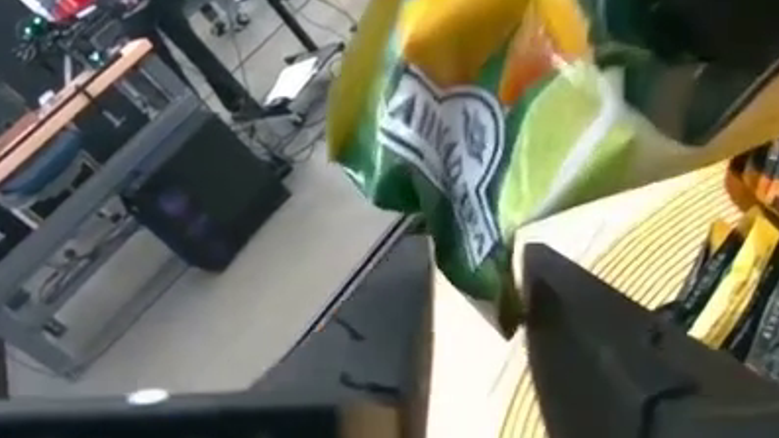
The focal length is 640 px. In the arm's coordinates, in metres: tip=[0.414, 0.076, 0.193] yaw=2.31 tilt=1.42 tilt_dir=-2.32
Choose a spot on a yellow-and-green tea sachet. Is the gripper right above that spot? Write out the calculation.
Yellow-and-green tea sachet: pixel (467, 93)
Going straight down, the gripper lands at: (484, 267)
Offset right in the picture ~ 0.013 m (measured parallel to the ground, though from here the point appears left of the landing spot)
Offset up in the picture ~ -0.004 m
Picture right, in the arm's axes = (cos(yaw), sin(yaw)) = (cos(2.31), sin(2.31)) = (-0.674, 0.739)
Picture up, in the arm's axes = (-sin(yaw), cos(yaw)) = (-0.739, -0.674)
Move = offset right * picture right + offset up * picture up = 0.013 * (-0.674, 0.739) + (-0.004) * (-0.739, -0.674) = (-0.006, 0.012) m
Target = tip + move = (0.414, 0.076) + (-0.006, 0.012) = (0.408, 0.088) m
Distance to move = sqrt((-0.006)**2 + 0.012**2) = 0.013 m
Lined up (within 0.02 m)? 0.013 < 0.02, so yes
